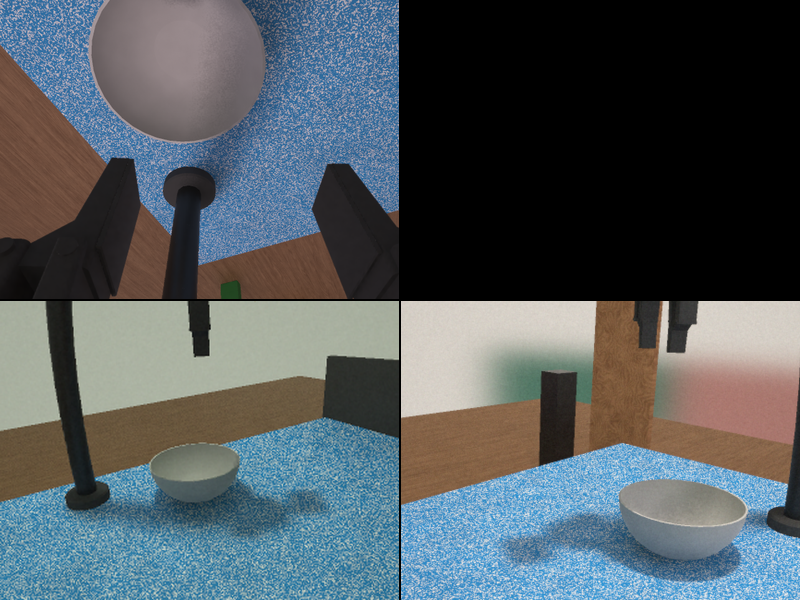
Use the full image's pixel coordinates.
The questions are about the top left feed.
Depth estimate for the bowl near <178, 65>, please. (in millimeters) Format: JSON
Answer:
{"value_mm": 364}
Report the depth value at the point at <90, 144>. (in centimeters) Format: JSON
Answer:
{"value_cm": 44.8}
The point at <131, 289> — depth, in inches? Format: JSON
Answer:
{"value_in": 94.2}
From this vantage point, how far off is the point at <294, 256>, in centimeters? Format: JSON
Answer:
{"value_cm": 204.8}
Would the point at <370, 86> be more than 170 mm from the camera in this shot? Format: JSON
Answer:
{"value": true}
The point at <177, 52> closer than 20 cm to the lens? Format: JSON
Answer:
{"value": false}
